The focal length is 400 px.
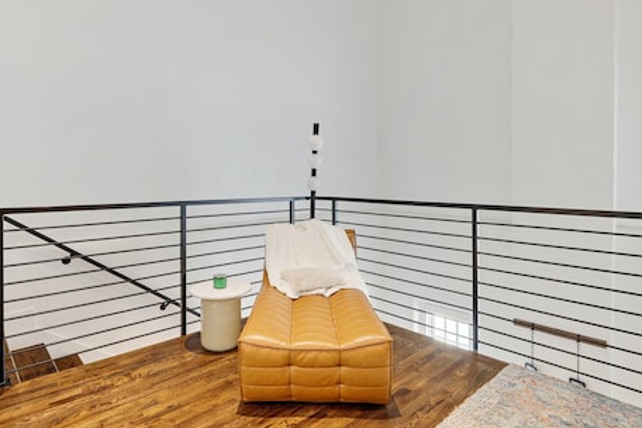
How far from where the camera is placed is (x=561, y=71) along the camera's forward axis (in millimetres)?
3647

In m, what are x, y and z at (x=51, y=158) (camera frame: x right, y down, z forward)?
(-2.02, -0.42, 2.81)

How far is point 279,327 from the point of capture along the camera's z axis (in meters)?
2.08

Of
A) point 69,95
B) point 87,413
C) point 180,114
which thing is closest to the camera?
point 87,413

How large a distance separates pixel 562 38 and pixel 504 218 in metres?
1.74

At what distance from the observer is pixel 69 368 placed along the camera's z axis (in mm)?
2573

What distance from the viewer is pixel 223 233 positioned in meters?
3.85

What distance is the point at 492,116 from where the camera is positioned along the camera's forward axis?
4233 millimetres

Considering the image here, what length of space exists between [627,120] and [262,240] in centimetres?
340

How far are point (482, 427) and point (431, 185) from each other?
3.20 meters

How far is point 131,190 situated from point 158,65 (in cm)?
110

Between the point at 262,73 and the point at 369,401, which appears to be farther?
the point at 262,73

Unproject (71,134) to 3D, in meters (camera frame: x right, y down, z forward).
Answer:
(-1.92, -0.61, 2.87)

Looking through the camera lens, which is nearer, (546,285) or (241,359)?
(241,359)

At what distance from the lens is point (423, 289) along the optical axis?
500cm

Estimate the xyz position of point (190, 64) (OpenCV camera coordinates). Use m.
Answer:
(-1.19, -1.37, 3.45)

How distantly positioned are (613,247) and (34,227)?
15.1 ft

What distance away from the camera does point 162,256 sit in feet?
11.4

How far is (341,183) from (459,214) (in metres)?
1.38

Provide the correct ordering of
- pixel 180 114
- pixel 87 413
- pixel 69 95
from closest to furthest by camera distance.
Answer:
pixel 87 413 < pixel 69 95 < pixel 180 114

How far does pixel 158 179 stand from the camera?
3336 mm

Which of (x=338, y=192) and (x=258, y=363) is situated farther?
(x=338, y=192)

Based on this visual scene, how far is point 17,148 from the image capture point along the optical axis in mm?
2663
